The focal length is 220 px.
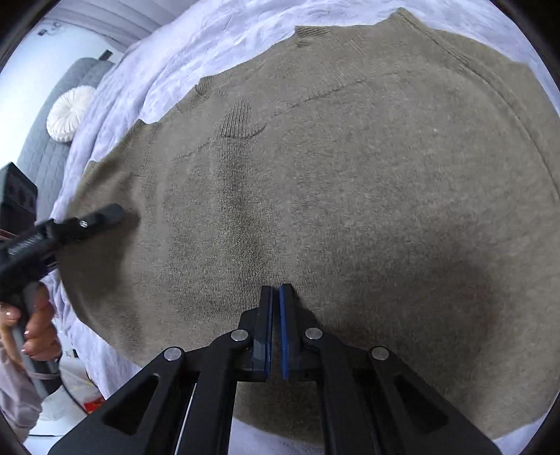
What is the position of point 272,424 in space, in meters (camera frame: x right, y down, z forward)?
(-0.001, 0.102, 0.088)

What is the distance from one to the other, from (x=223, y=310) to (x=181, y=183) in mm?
99

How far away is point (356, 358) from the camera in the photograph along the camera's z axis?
0.066 metres

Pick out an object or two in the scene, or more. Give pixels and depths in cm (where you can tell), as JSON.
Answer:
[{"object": "olive-brown knit sweater", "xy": [350, 193], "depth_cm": 9.8}, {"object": "white round cushion", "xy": [67, 116]}]

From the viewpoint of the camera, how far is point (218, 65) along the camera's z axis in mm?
187

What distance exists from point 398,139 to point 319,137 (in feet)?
0.145

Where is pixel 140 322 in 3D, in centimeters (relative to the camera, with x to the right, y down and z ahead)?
(-10.8, 6.6, 14.2)

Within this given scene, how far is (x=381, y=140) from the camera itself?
94 mm

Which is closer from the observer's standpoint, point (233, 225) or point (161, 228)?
point (233, 225)

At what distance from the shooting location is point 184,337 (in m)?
0.125

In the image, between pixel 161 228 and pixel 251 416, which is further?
pixel 161 228

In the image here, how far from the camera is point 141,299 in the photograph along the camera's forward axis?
147 mm

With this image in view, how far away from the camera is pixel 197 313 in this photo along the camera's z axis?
0.124 m

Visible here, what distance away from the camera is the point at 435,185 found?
0.258ft

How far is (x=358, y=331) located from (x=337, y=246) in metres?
0.041

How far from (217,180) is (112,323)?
16.1 cm

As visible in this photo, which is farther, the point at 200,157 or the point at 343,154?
the point at 200,157

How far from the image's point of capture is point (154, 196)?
0.164m
